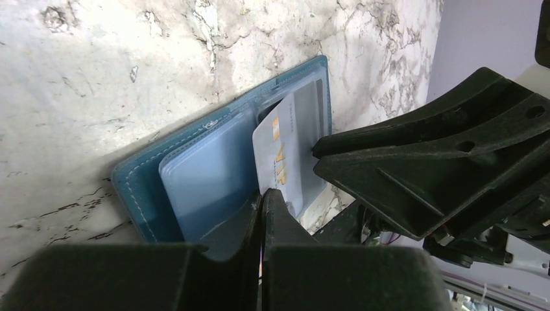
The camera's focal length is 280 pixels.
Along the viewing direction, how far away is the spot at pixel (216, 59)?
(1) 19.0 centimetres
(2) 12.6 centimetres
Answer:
(2) 12.6 centimetres
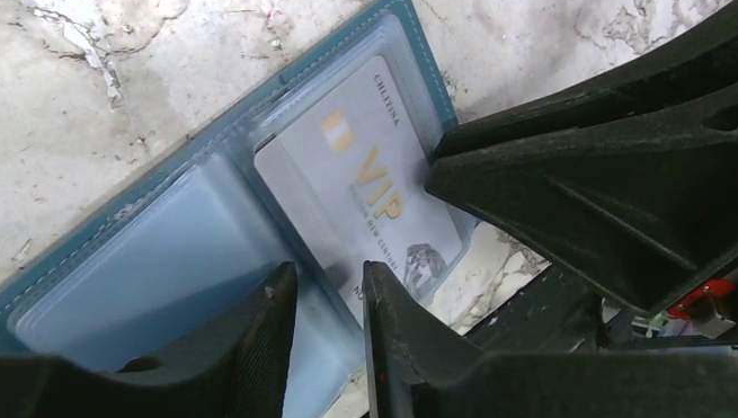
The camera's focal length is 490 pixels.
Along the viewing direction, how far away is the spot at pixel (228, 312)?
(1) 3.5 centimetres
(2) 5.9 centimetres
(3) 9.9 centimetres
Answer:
(3) 9.9 centimetres
